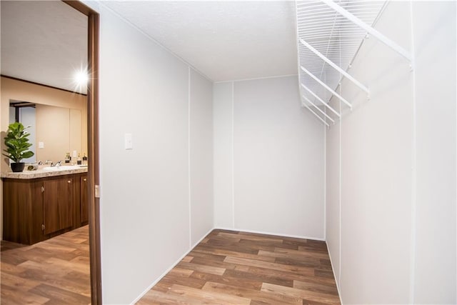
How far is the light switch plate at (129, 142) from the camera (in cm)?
187.9
